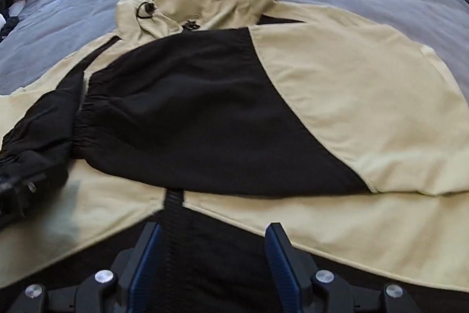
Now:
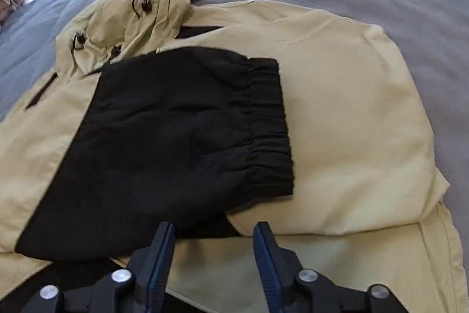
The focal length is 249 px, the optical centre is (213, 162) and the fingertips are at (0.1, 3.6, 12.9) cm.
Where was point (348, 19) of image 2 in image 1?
[406, 37]
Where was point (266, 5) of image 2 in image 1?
[341, 13]
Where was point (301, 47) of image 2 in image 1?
[378, 51]
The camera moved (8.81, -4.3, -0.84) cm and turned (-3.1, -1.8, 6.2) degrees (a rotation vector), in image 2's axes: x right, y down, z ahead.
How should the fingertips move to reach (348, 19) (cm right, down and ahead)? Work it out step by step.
Match in image 1: (406, 37)
Lens distortion: too large to triangulate
Depth ~ 20.4 cm
Right of the camera ~ 14.4 cm
Down from the camera ~ -15.3 cm
From the fingertips = (right, down, depth) - fingertips = (14.4, -15.3, 20.4) - (0.1, 3.6, 12.9) = (14.3, -18.9, 7.5) cm
Is that point where the fingertips would close? no
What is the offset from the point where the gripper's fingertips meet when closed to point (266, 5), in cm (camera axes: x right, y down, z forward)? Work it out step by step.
Match in image 1: (341, 13)
Lens distortion: too large to triangulate
Depth ~ 23.8 cm
Right of the camera ~ 6.0 cm
Down from the camera ~ -17.8 cm
From the fingertips = (right, down, depth) - fingertips = (6.0, -17.8, 23.8) - (0.1, 3.6, 12.9) = (5.9, -21.4, 10.9) cm
Is that point where the fingertips would close? no
